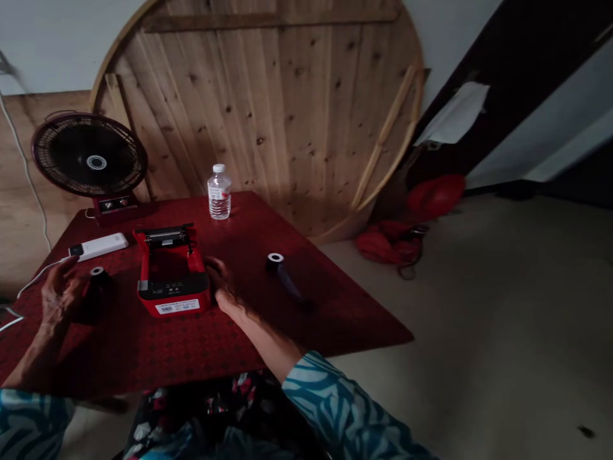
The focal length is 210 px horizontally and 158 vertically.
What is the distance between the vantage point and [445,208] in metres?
2.682

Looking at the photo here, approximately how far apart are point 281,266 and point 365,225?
4.967 feet

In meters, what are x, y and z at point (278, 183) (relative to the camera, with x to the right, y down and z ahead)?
(-0.130, -0.314, 1.122)

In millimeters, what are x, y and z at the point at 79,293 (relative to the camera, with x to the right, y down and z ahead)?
(-341, 143, 213)

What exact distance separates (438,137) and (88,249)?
2.062 m

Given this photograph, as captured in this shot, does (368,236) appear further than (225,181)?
Yes

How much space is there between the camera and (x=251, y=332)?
1.074 feet

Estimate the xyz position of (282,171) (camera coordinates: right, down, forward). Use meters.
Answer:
(-0.109, -0.381, 1.092)

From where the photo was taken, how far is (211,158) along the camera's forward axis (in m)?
0.819

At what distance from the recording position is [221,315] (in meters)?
0.362

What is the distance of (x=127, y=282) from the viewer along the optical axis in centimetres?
33.8

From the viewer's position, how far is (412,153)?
1877 millimetres

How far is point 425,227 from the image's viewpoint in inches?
72.94

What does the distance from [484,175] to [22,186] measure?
3.425 metres

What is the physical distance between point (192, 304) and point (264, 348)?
0.135 m

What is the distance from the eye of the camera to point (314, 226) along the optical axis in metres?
1.536

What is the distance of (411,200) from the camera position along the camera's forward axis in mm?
2289

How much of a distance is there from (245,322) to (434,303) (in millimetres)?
1519

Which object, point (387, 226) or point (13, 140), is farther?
point (387, 226)

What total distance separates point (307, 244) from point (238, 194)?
0.400m

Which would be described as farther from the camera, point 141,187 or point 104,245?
point 141,187
